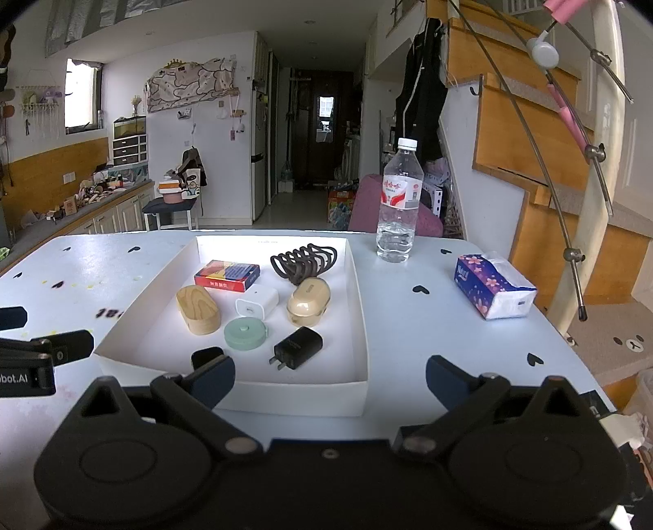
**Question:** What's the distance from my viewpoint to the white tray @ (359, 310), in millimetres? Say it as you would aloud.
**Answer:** Three hundred thirty-six millimetres

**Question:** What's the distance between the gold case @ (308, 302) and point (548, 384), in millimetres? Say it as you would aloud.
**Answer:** Three hundred two millimetres

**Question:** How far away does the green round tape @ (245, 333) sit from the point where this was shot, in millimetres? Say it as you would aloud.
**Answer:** Three hundred thirty-four millimetres

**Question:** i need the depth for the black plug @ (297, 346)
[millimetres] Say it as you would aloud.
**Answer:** Three hundred seven millimetres

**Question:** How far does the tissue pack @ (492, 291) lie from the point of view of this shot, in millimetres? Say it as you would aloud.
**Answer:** Three hundred seventy-nine millimetres

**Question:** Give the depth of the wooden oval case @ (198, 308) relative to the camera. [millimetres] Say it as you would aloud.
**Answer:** Three hundred fifty-two millimetres

